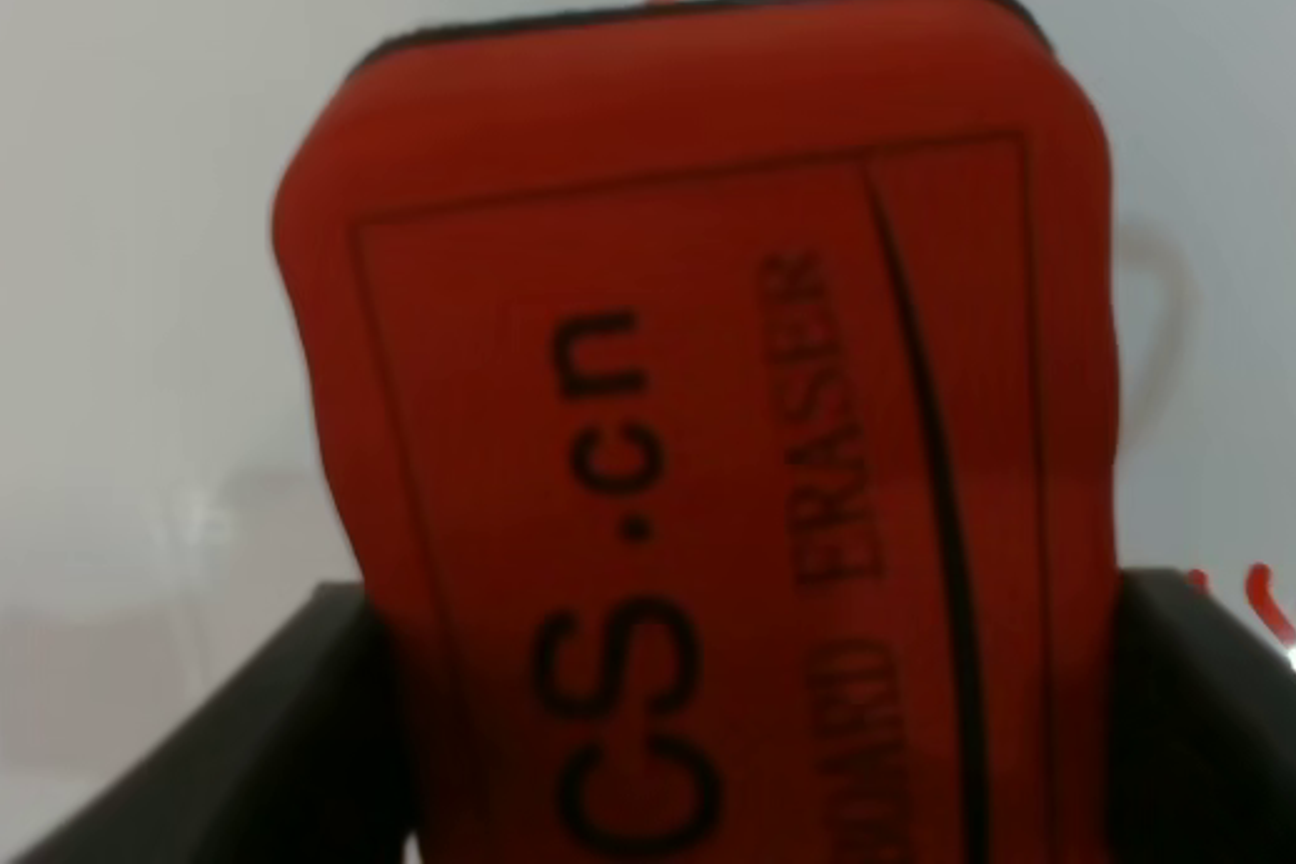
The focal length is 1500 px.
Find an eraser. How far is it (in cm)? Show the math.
Location: (732, 463)
Edges: (318, 423), (1114, 423)
Size in the image = 1114 - 318 = 796 px
Real size ≈ 5.6 cm
Depth = focal length × real size / size in the image = 1500 × 5.6 / 796 = 10.6 cm
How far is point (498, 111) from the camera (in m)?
0.101
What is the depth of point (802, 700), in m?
0.110
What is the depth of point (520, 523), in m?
0.107
